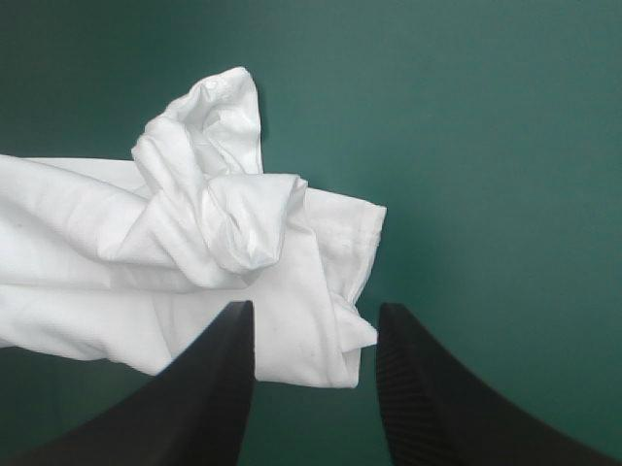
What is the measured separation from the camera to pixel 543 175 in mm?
264

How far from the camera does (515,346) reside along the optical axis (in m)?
0.27

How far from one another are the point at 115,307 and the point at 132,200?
0.228 feet

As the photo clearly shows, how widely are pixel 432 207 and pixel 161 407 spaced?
0.726 feet

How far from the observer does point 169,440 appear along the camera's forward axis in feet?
0.21

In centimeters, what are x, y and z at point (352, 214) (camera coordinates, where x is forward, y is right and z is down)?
(26.9, 2.4, 0.2)

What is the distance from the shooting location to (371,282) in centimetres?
27.7

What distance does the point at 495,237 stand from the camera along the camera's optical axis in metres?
0.27

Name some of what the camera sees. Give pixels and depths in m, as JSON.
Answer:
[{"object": "crumpled knot", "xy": [219, 194], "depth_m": 0.241}]

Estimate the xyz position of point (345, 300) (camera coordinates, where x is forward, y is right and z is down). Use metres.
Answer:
(0.271, 0.020, 0.051)

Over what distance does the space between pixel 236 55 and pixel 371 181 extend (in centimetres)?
11.0

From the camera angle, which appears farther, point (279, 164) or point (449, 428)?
point (279, 164)

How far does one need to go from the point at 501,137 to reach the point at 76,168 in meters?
0.25

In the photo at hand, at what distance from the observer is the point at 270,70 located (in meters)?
0.28

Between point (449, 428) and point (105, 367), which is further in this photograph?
point (105, 367)

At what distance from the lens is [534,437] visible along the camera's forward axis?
0.07 m

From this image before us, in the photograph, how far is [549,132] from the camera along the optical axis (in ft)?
0.86
